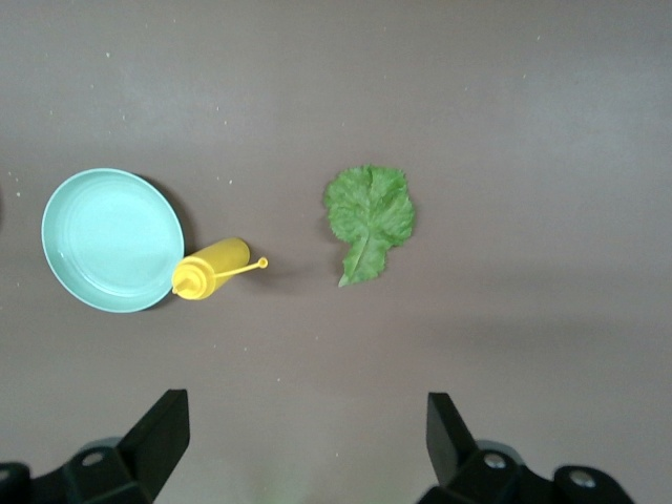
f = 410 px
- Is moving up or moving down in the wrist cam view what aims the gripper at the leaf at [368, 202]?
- up
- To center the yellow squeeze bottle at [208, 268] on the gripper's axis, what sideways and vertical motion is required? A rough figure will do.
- left 13 centimeters, up 1 centimeter
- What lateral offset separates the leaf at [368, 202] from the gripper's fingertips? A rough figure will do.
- right 5 centimeters
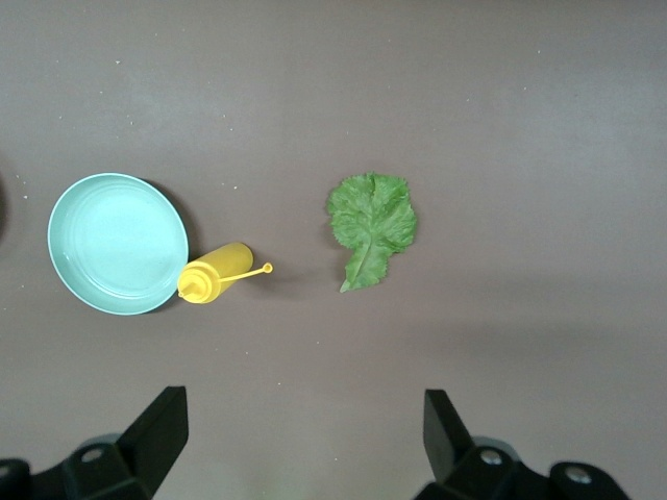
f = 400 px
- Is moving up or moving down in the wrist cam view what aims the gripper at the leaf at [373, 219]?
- up
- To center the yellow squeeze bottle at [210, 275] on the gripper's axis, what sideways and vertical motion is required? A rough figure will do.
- left 12 centimeters, up 0 centimeters
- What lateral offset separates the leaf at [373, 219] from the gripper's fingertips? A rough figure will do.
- right 6 centimeters
